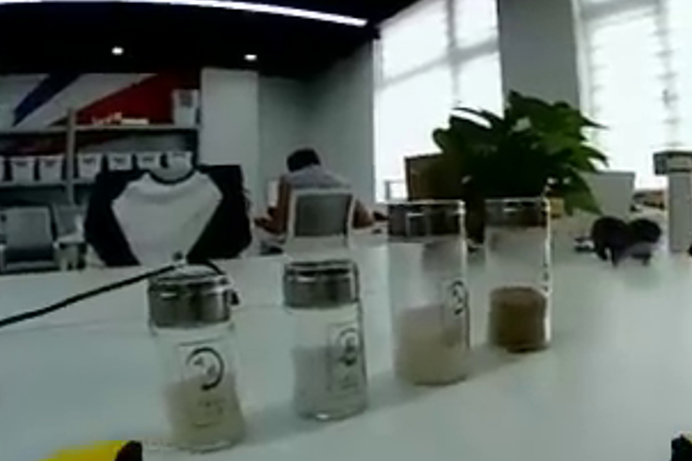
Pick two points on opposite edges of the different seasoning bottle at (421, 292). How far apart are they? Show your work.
Real size ≈ 4.9 cm
Opposite edges: (390, 294), (465, 291)
Size in the image = sqrt((465 - 390)^2 + (294 - 291)^2) = 75 px
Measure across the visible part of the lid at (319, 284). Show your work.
Real size ≈ 4.1 cm
Opposite edges: (285, 284), (358, 284)
Size in the image = 358 - 285 = 73 px
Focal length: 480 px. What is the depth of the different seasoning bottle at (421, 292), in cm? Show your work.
Distance from the camera = focal length * real size / size in the image = 480 * 4.9 / 75 = 31.4 cm
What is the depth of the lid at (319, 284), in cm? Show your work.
Distance from the camera = focal length * real size / size in the image = 480 * 4.1 / 73 = 27.0 cm
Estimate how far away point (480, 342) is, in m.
0.411
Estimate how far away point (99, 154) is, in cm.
408.6
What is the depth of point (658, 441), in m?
0.205
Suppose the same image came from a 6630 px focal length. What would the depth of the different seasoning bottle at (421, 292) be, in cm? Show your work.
Distance from the camera = focal length * real size / size in the image = 6630 * 4.9 / 75 = 433.2 cm
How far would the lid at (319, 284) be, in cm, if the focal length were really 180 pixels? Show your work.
Distance from the camera = focal length * real size / size in the image = 180 * 4.1 / 73 = 10.1 cm
